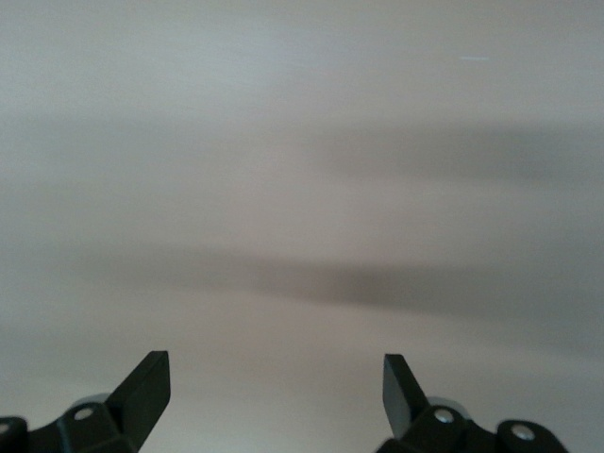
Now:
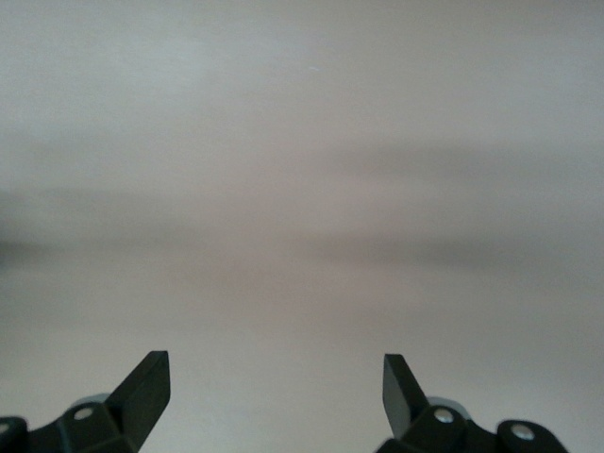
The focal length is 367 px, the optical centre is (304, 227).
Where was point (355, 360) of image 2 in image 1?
out of view
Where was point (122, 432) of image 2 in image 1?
on the gripper
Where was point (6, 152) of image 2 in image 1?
[9, 190]
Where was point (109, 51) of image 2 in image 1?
[147, 38]
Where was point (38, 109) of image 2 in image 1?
[48, 131]
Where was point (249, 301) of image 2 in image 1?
[345, 410]
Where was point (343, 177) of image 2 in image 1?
[520, 239]
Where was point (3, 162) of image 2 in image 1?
[5, 205]
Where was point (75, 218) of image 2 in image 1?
[101, 282]
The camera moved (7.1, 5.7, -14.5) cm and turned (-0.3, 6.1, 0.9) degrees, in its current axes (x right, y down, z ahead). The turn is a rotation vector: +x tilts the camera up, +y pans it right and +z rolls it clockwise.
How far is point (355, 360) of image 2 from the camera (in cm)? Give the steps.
Same point in image 1: out of view, so can't triangulate
Estimated depth ≈ 46.2 cm
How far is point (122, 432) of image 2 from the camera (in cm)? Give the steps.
Same point in image 1: it moves with the camera, so can't triangulate
Estimated depth ≈ 11.2 cm
